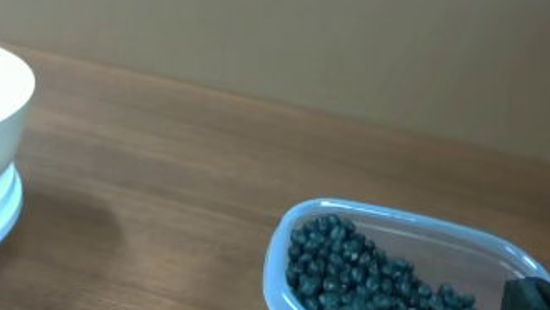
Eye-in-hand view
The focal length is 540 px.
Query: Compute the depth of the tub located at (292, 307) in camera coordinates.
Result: 10.3 in.
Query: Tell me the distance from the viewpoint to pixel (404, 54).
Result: 23.4 in.
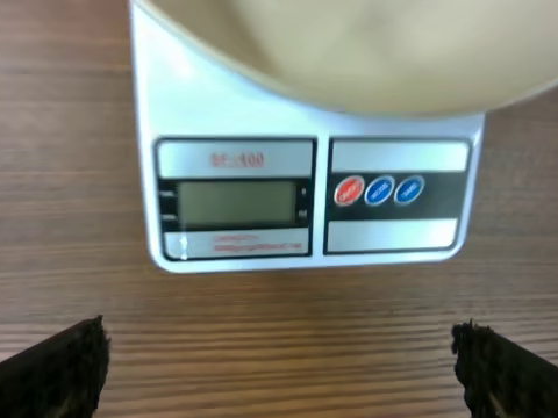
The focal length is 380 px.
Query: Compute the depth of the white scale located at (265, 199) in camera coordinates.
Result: 6.6 in.
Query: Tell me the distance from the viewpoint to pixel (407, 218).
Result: 7.0 in.
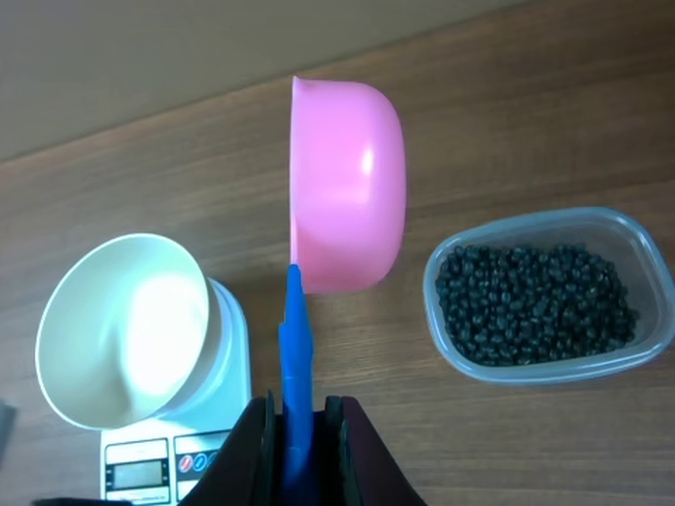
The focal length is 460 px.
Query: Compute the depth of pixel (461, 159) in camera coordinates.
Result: 18.6 in.
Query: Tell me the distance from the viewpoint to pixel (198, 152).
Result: 21.8 in.
